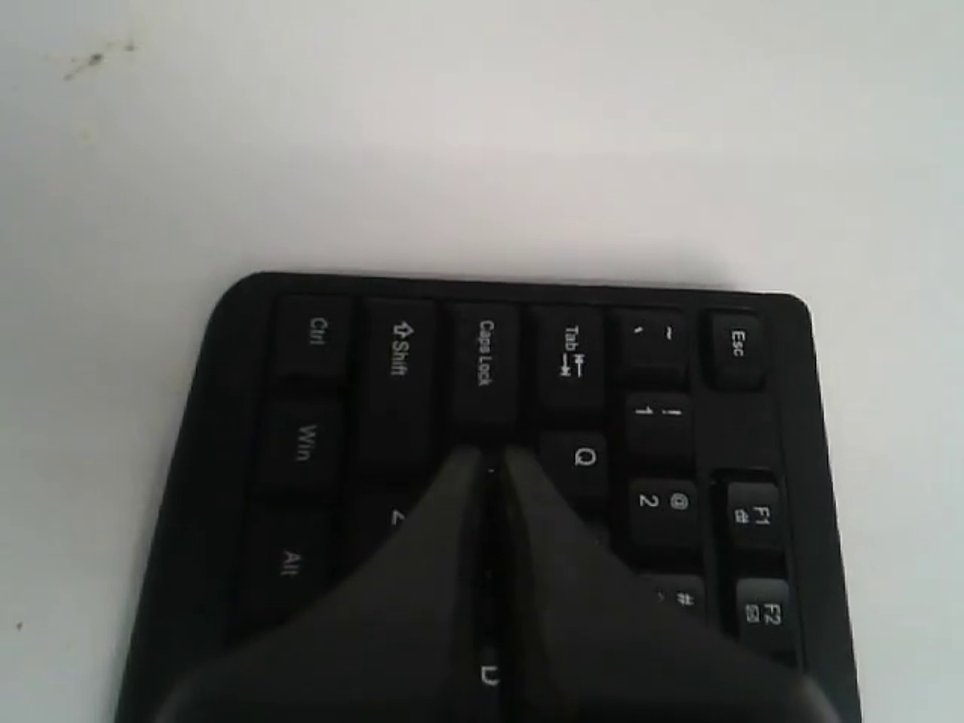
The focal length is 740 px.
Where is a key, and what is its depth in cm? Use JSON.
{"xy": [399, 350], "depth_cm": 16.4}
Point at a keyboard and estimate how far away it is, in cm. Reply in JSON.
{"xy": [665, 405], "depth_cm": 16.3}
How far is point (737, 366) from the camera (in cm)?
16.7
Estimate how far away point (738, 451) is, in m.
0.164
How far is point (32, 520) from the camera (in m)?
0.165
